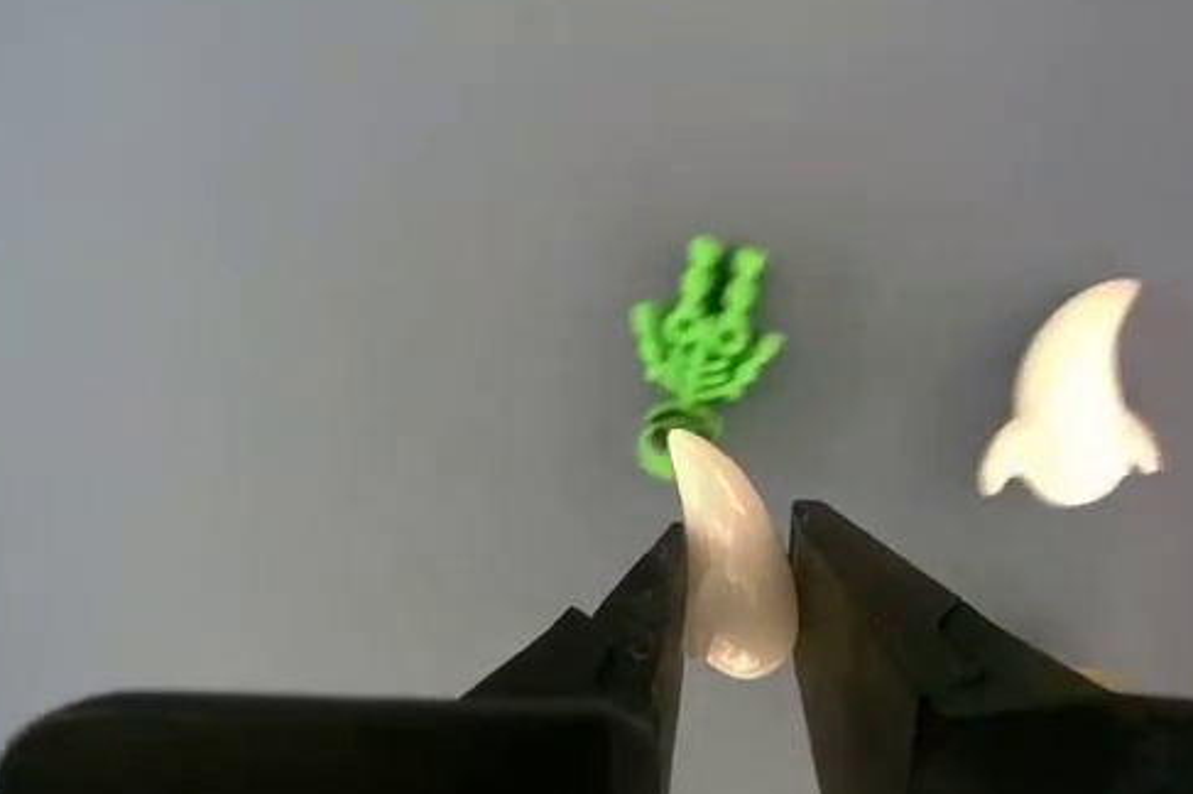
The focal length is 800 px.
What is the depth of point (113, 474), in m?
0.139
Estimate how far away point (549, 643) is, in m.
0.068
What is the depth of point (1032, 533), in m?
0.119
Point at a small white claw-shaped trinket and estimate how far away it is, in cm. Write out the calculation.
Pixel: (723, 557)
Opposite edges: (726, 455), (745, 680)
Apparent size = √((745 − 726)² + (680 − 455)²) = 226 px
Actual size ≈ 2.9 cm
Distance = focal length × actual size ÷ apparent size = 800 × 2.9 ÷ 226 = 10.3 cm
